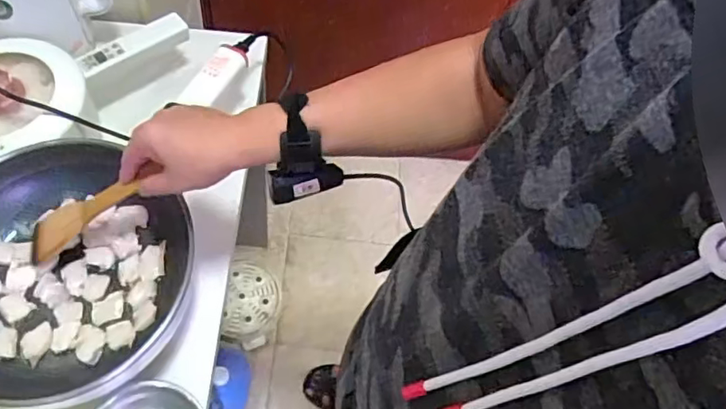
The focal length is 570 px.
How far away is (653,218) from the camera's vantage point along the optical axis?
0.239 m

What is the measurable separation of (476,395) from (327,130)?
25.2 centimetres

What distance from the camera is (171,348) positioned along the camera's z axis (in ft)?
1.897

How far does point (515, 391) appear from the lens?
0.285 metres

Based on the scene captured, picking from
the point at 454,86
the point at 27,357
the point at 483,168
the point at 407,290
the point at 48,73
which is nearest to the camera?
the point at 483,168

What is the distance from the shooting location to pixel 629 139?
0.244m

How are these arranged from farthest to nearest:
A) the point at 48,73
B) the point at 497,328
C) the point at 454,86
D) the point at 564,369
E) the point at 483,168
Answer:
the point at 48,73 → the point at 454,86 → the point at 483,168 → the point at 497,328 → the point at 564,369

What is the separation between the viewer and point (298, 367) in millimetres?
1308

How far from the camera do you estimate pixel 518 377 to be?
28.4 cm

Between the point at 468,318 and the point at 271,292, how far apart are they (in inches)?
41.66

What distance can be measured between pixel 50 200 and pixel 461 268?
48.9 cm

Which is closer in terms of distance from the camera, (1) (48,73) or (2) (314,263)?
(1) (48,73)

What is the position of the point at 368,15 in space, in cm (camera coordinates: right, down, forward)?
(0.7, -34.3, 101.4)

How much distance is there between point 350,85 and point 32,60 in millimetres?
441

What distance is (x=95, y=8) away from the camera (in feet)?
2.380

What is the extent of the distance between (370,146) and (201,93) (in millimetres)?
307

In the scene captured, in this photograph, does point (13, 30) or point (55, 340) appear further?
point (13, 30)

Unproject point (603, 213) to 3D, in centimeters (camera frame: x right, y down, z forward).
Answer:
(10.0, 0.3, 25.5)

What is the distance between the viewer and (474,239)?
32.0 cm

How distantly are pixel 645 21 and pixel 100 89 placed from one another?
2.461 ft

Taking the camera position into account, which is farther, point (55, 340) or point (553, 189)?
point (55, 340)

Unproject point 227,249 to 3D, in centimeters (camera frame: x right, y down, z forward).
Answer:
(-16.8, 5.4, 68.5)

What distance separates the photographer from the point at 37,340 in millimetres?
556
